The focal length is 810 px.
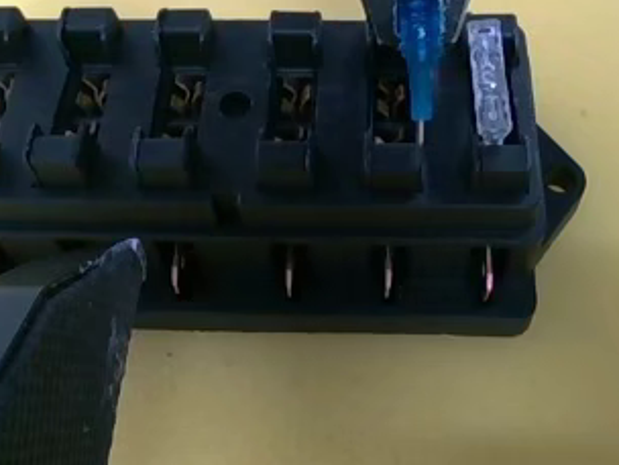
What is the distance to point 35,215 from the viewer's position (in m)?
0.113

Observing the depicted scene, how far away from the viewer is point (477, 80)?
0.112m

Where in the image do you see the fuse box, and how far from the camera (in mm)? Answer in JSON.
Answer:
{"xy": [249, 153], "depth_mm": 112}

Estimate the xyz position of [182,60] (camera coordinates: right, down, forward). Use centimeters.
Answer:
(-2.0, -2.7, 12.2)

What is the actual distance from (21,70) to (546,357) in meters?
0.091

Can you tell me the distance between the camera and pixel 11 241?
0.384 ft

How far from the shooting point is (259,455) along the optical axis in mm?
116

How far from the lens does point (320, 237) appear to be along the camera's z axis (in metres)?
0.110

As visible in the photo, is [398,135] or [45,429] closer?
[45,429]

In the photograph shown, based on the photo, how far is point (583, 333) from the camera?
0.397 feet

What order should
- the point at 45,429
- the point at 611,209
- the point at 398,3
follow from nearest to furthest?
1. the point at 45,429
2. the point at 398,3
3. the point at 611,209

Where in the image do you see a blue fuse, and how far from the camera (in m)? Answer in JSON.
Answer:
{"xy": [418, 41], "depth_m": 0.100}

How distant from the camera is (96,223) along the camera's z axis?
0.373ft

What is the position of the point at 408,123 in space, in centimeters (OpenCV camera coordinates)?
(1.4, -1.6, 11.2)

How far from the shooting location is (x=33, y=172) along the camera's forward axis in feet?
0.369

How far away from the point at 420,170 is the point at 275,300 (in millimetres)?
31

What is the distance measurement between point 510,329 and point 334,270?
0.091 feet

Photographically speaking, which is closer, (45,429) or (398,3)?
(45,429)

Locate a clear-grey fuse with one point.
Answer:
(491,84)

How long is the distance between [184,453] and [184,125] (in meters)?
0.048
